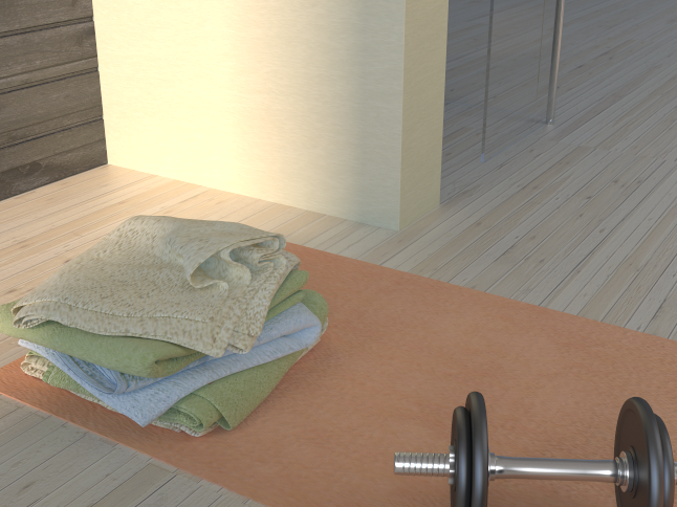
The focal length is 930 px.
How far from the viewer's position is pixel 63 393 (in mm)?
1434

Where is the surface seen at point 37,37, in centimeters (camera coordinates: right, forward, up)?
(-70, 219, 51)

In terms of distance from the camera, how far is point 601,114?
2.96 m

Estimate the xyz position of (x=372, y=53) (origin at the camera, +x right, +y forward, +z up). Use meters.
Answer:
(0.07, 1.93, 0.42)

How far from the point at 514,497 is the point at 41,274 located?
1.06 m

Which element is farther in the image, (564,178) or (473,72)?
(473,72)

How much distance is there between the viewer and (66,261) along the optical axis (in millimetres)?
1893

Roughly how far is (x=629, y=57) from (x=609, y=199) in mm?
1811

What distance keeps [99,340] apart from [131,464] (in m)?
0.18

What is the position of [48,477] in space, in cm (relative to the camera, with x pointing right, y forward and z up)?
(-38, 125, -30)

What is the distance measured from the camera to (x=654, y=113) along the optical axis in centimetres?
298

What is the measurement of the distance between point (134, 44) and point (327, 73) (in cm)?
56

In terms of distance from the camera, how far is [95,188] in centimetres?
230

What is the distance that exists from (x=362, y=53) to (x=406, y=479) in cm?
101

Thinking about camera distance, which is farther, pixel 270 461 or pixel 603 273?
pixel 603 273

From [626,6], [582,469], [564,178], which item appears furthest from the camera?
[626,6]

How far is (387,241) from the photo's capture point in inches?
78.3

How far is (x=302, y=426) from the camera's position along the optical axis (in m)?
1.35

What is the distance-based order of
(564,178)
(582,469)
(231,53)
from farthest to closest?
(564,178)
(231,53)
(582,469)

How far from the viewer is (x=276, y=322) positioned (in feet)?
4.68

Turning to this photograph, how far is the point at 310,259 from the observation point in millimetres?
1896

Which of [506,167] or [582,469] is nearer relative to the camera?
[582,469]

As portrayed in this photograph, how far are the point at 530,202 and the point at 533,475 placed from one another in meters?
1.20
